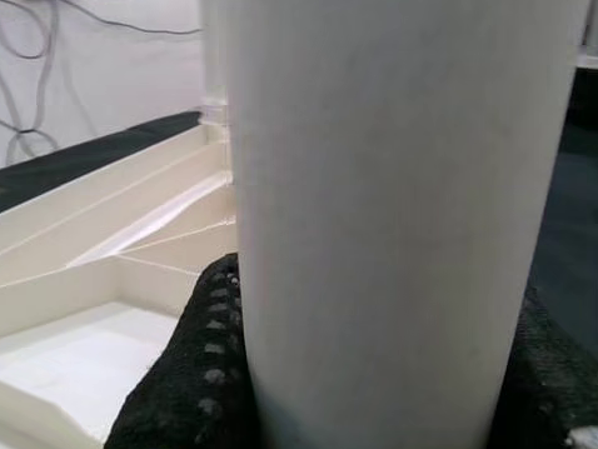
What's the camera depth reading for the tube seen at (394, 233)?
About 5.2 centimetres.

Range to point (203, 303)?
Point (203, 303) sits about 7.3 centimetres away.

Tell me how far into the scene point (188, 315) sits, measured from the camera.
I'd estimate 7.2 centimetres.

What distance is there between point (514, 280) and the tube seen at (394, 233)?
approx 1.6 centimetres

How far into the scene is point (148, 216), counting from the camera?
Its depth is about 47.3 centimetres.

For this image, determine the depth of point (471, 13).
4.9 centimetres.

